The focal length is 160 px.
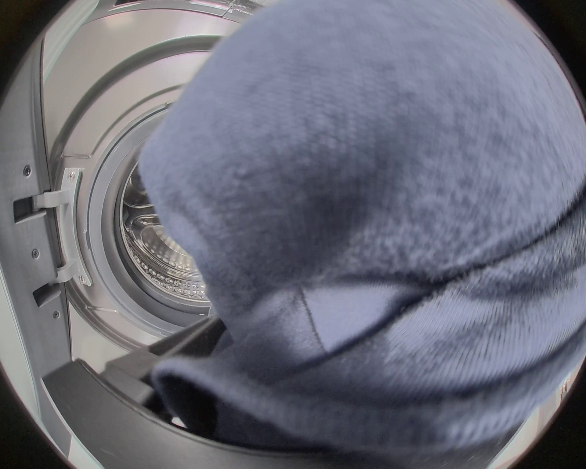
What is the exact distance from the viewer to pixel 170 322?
168mm

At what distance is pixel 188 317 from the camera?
0.209 meters

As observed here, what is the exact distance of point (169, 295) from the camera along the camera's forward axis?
0.213 meters

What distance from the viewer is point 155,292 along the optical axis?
0.630 feet

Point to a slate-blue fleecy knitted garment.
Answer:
[378,201]

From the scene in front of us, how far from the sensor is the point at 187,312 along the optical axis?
0.220 m

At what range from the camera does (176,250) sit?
38.1 cm

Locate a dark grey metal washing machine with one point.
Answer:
[92, 80]

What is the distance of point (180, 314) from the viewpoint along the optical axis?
20.5cm
